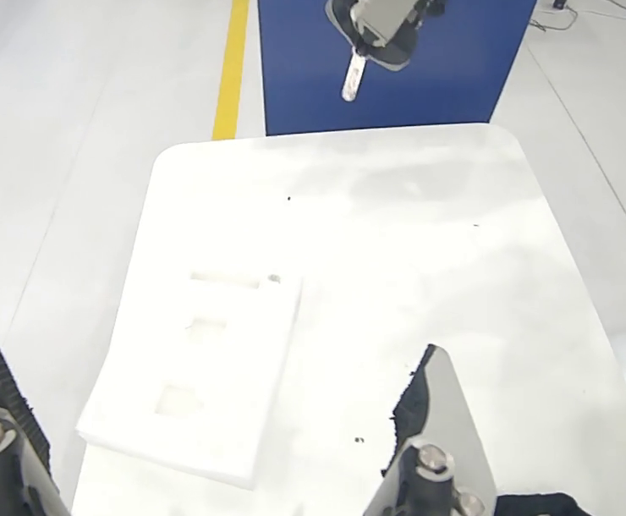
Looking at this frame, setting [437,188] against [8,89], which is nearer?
[437,188]

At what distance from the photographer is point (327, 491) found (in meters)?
0.391

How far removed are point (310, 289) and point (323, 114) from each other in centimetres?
40.6

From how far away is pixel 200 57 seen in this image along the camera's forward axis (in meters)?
2.143

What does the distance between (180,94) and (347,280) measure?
5.699 ft

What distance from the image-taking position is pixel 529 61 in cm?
211.4

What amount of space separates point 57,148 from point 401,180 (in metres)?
1.677

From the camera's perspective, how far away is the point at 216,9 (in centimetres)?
246.5

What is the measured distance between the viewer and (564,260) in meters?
0.600

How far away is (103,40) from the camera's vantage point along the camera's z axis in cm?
231.4

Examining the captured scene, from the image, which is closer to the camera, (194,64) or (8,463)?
(8,463)

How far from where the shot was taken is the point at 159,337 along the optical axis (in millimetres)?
461

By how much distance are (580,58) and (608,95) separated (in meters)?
0.273

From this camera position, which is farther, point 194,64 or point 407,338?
point 194,64

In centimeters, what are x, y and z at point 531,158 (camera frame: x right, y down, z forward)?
(77.2, -34.7, 171.2)

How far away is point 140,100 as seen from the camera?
193.2 cm

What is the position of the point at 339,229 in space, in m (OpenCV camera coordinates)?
(0.037, -0.040, 0.624)

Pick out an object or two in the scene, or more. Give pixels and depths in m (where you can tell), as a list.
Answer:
- small silver key (352, 79)
- blue cabinet (435, 85): 0.788 m
